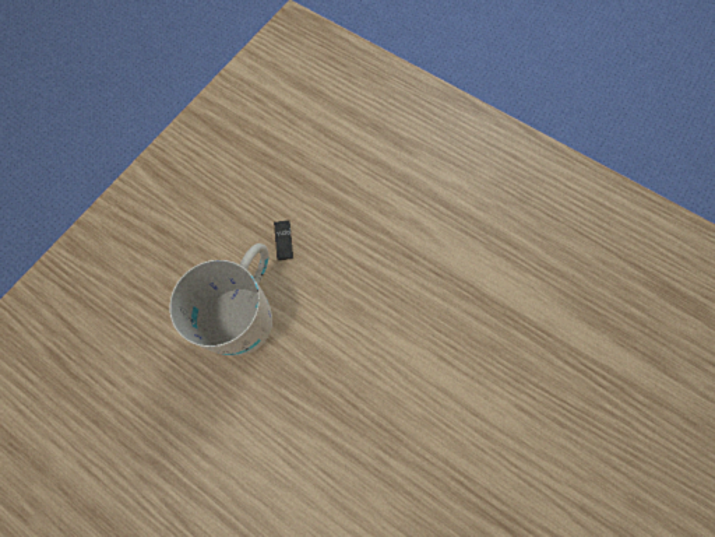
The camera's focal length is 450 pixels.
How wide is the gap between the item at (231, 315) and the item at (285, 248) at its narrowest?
2.5 cm
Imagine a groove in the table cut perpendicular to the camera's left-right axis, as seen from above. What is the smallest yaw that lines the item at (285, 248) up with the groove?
6°
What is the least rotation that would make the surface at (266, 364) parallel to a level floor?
0°
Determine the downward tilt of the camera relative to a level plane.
71°
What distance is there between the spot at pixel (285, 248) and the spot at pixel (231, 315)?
10.7 cm
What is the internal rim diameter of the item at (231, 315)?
8.9 cm
